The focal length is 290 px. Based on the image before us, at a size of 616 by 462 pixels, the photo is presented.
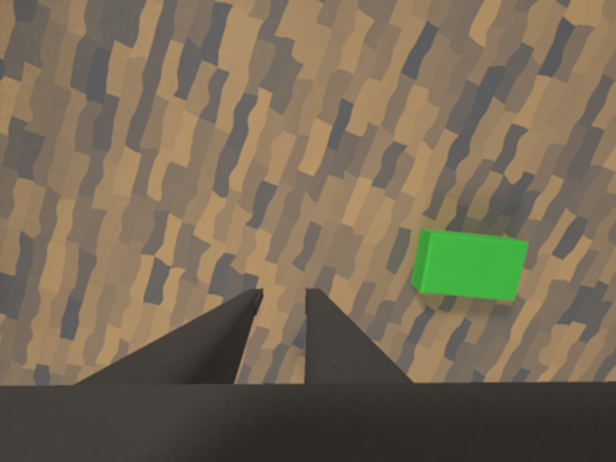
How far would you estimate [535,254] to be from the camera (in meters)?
0.166

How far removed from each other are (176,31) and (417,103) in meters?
0.126

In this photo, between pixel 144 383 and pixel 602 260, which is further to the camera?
pixel 602 260

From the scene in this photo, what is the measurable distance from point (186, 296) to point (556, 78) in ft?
0.764

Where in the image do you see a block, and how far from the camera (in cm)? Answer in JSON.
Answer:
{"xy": [468, 265], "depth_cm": 14.9}

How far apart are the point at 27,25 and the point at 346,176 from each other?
0.572 feet

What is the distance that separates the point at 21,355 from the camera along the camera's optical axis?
0.565 ft

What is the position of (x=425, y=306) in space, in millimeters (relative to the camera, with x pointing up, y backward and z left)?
(-45, -171, -70)

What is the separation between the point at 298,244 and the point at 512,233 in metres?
0.122

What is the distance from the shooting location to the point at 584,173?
158mm

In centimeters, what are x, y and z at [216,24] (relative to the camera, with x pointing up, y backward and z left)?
(10.2, -14.2, 4.5)

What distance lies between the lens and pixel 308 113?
150mm

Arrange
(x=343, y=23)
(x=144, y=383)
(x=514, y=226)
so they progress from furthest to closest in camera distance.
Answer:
(x=514, y=226) > (x=343, y=23) > (x=144, y=383)

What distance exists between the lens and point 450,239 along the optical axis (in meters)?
0.147

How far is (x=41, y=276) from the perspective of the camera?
164 millimetres

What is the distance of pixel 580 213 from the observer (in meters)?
0.162

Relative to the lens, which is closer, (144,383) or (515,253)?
(144,383)

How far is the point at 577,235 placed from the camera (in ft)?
0.540
